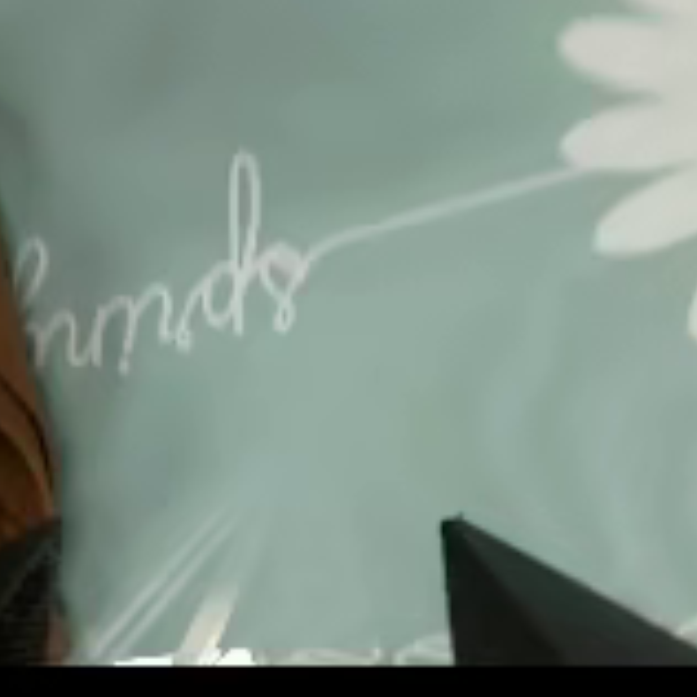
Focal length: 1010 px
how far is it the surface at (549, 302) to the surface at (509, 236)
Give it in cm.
1.8 cm
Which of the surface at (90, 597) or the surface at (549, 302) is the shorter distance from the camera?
The surface at (549, 302), I think.
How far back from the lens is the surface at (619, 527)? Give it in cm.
It's roughly 26.0 cm from the lens.
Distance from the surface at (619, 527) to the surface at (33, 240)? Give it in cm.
17.5 cm or so.
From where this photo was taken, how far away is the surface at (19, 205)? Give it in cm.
About 27.8 cm.
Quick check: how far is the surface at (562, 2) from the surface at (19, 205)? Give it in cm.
About 15.2 cm apart.
